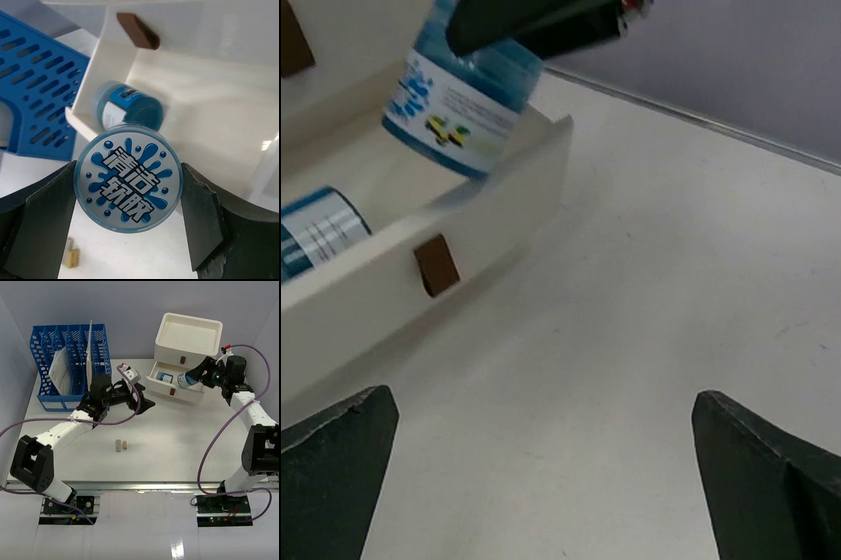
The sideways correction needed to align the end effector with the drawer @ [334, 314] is 12.0 cm to the left.
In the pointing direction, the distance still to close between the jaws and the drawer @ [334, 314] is 11.9 cm.
